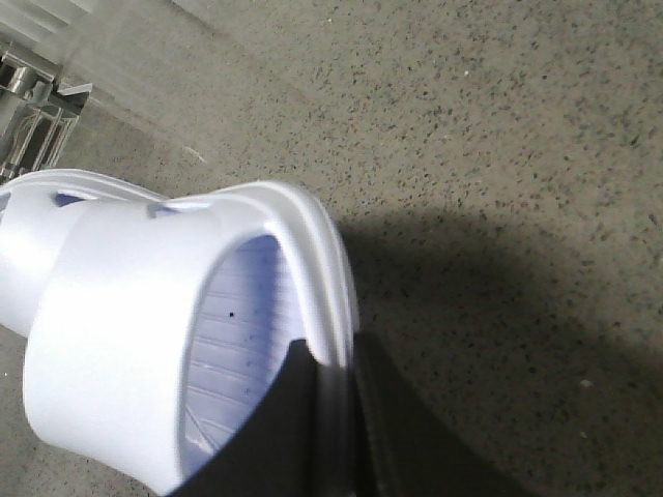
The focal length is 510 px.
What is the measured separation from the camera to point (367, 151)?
0.954 feet

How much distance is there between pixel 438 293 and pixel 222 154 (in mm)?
251

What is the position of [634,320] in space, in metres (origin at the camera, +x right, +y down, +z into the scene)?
(0.098, 0.027, 0.168)

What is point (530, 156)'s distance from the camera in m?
0.218

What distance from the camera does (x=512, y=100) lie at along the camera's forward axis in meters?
0.235

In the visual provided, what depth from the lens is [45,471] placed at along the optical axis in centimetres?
41.7

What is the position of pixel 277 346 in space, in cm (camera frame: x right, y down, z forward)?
(-1.6, 3.0, 14.1)

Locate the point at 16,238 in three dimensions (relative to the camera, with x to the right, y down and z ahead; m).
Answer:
(-0.098, 0.000, 0.158)

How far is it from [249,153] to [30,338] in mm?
268

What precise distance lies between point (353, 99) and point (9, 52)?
0.886 m

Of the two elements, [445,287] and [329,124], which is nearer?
[445,287]

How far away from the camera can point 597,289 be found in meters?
0.180

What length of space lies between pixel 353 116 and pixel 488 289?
150mm

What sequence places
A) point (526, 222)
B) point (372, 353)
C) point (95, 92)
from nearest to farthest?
point (372, 353), point (526, 222), point (95, 92)

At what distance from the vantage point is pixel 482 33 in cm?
26.4

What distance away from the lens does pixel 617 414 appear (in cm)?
16.1

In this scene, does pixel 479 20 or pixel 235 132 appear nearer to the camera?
pixel 479 20

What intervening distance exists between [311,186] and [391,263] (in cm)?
9.0

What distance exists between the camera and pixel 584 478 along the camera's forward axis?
0.161m

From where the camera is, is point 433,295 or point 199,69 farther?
point 199,69

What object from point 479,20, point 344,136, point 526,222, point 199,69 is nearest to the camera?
point 526,222

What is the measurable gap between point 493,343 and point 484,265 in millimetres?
33

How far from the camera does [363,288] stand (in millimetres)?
254
